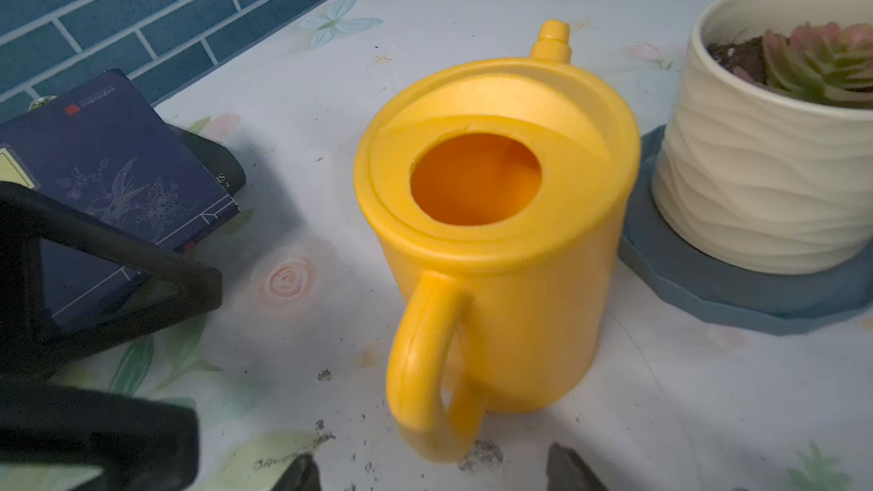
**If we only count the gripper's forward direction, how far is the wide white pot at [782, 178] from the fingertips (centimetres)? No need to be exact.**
Approx. 10 centimetres.

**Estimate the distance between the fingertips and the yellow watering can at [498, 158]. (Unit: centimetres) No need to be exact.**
Approx. 10 centimetres.

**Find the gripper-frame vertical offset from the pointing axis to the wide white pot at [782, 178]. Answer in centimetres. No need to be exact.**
Up: 3 centimetres.

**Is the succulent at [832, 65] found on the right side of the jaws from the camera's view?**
Yes.

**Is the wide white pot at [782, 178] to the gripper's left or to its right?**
Right.

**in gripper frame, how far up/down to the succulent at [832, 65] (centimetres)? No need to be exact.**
Up: 7 centimetres.

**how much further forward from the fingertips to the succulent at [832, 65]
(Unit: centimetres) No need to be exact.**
Approx. 12 centimetres.

